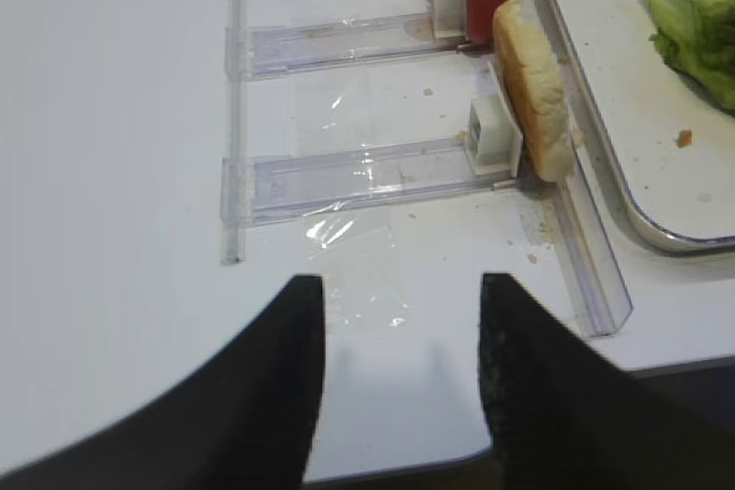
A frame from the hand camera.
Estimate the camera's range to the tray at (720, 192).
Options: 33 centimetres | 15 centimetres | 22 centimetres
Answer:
33 centimetres
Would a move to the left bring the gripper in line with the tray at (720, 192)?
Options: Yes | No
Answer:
No
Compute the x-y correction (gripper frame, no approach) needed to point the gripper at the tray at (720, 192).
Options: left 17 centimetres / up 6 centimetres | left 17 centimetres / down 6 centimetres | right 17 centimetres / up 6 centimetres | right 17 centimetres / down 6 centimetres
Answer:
right 17 centimetres / down 6 centimetres
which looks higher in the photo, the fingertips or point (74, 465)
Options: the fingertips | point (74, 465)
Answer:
the fingertips
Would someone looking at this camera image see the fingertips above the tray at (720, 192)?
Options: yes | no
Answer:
no
